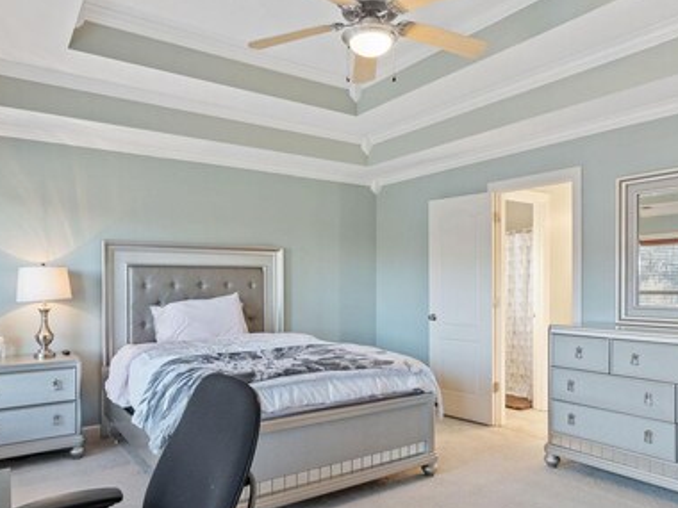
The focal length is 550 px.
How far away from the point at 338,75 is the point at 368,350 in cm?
228

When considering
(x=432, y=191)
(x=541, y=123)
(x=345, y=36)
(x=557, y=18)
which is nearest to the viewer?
(x=345, y=36)

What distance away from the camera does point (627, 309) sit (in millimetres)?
3795

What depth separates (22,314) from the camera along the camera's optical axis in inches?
167

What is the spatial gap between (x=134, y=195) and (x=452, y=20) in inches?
114

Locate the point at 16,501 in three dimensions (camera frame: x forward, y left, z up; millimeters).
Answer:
(3205, 1889, -1463)

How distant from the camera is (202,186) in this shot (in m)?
5.10

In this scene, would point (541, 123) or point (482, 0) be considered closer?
point (482, 0)

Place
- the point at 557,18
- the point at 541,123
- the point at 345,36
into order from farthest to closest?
the point at 541,123 > the point at 557,18 > the point at 345,36

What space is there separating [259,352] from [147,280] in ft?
4.52

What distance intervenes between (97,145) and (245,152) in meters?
1.23

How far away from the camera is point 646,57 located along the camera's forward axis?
3.21 metres

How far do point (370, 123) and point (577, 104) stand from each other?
1.89m

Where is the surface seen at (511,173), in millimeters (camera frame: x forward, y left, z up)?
(4741, -1501, 689)

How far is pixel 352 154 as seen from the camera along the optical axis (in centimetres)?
556

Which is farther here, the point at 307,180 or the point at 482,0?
the point at 307,180

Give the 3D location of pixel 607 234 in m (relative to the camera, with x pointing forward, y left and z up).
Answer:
(4.00, -2.00, 0.14)

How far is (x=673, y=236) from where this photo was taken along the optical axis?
3623 millimetres

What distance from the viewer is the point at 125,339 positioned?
4.58 meters

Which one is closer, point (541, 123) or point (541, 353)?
point (541, 123)

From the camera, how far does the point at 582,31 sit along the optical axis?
10.4 feet

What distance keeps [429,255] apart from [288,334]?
1.65 metres

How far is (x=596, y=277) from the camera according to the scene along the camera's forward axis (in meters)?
4.06
